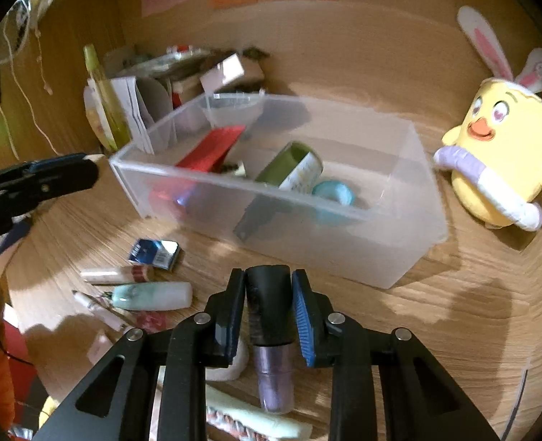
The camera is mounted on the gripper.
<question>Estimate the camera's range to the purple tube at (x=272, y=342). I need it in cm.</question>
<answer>The camera is 9.9 centimetres from the purple tube at (x=272, y=342).</answer>
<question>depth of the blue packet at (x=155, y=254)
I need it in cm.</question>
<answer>Looks like 17.5 centimetres.</answer>
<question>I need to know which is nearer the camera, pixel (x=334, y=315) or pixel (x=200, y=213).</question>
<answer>Pixel (x=334, y=315) is in front.</answer>
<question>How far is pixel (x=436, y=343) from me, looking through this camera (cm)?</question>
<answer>Close to 11.3 centimetres.</answer>
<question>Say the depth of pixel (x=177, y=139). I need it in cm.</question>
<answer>Roughly 22.7 centimetres.</answer>
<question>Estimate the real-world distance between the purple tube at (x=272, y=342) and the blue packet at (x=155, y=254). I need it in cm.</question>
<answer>Just about 13.1 centimetres.</answer>
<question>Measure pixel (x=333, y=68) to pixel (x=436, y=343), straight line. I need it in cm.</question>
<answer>It's about 34.7 centimetres.</answer>
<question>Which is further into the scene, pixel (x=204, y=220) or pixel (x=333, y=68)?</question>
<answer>My answer is pixel (x=333, y=68).</answer>
